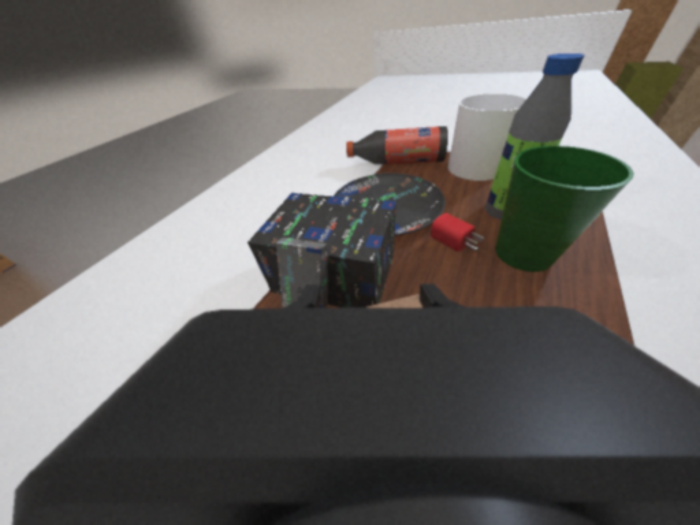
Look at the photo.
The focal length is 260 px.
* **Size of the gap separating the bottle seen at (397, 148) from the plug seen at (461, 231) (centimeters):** 18.7
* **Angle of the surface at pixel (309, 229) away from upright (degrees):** 90
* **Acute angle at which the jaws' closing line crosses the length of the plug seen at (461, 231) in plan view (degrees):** 52
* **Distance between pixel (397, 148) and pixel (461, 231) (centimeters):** 23.9
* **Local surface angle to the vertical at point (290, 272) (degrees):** 22
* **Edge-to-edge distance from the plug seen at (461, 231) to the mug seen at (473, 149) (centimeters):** 15.0
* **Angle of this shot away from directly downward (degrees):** 46
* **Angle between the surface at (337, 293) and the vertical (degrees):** 0
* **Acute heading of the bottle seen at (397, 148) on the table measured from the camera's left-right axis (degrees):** 5
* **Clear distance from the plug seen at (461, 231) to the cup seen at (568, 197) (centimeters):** 1.7
